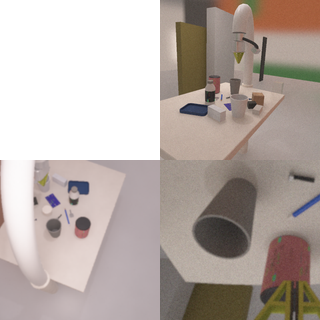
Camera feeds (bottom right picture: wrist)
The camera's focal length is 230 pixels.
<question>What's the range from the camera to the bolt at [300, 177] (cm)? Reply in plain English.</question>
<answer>The depth is 29.1cm.</answer>
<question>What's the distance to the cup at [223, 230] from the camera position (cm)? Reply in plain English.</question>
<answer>About 32.6cm from the camera.</answer>
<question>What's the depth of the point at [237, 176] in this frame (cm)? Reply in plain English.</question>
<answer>It's roughly 32.4cm from the lens.</answer>
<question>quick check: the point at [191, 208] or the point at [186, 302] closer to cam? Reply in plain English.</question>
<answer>It's the point at [191, 208].</answer>
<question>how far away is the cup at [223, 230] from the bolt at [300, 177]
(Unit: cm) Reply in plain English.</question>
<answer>Just about 12.9cm.</answer>
